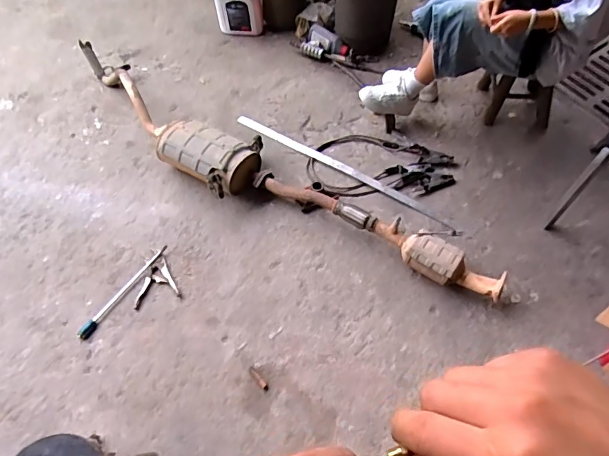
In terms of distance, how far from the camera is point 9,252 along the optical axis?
5.784 ft

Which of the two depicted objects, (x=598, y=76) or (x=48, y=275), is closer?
(x=48, y=275)

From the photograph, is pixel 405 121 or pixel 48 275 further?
pixel 405 121

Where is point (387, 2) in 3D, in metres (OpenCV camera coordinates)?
(0.355, -0.960, 1.960)

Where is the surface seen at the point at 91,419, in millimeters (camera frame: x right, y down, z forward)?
(-645, 580, 1396)

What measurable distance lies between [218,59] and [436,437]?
2.271 meters

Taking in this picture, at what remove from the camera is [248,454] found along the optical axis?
132.6cm

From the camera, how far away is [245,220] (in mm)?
1734

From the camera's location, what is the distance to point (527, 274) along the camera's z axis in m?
1.536

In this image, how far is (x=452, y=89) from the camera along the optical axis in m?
2.032

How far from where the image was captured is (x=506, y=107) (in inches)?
75.63

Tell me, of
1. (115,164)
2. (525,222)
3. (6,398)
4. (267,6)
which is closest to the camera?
(6,398)

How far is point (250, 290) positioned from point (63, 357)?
2.094 ft

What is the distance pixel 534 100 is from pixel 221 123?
1.316 meters

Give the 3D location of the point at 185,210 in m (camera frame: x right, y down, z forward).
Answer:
(-0.461, -0.068, 1.783)

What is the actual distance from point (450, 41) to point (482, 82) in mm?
556

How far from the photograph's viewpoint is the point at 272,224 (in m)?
1.716

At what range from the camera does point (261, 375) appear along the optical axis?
1437mm

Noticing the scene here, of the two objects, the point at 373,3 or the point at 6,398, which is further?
the point at 373,3

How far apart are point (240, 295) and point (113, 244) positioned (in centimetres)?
54.0

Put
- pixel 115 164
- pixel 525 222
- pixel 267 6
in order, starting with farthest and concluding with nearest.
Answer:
1. pixel 267 6
2. pixel 115 164
3. pixel 525 222

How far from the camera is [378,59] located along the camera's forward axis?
6.947ft

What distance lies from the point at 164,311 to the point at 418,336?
85.6 centimetres
